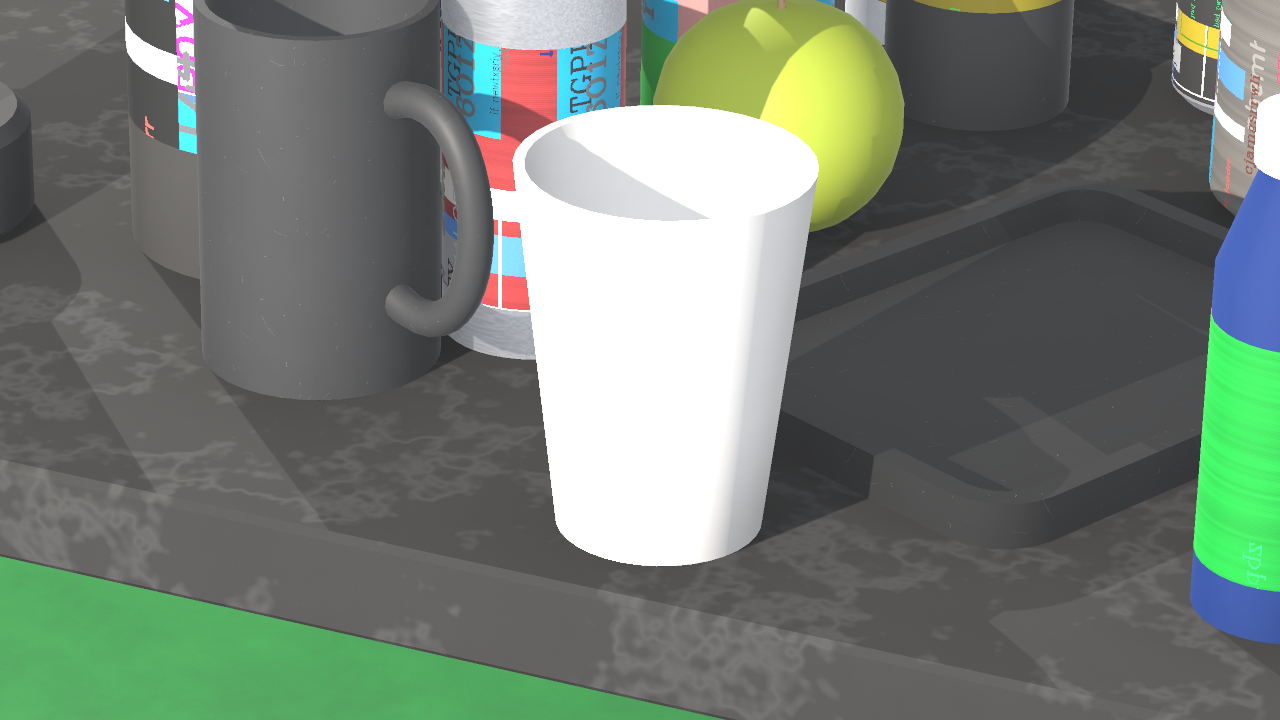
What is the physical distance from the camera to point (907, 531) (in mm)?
1250

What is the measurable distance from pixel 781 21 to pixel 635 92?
0.449 feet

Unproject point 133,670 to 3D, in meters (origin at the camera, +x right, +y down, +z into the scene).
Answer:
(-0.273, 0.167, 2.544)

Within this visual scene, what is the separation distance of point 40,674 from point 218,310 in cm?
125.1

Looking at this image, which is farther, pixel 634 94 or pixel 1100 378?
pixel 634 94

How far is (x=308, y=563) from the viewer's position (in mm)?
1249

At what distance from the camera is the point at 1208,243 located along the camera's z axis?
4.581 feet

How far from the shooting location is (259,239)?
1297 mm

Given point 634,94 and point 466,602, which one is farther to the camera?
point 634,94

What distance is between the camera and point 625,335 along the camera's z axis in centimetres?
119.4

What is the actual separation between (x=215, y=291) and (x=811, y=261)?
0.19 m

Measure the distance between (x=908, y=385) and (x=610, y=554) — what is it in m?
0.13

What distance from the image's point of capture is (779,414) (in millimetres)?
1285

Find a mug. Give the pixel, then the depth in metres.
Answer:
(330, 195), 1.289 metres

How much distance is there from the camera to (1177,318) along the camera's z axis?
136.6 centimetres

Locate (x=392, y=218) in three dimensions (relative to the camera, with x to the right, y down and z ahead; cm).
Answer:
(-6.8, -3.9, 130.0)

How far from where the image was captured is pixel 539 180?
4.023ft

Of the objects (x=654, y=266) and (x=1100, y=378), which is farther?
(x=1100, y=378)
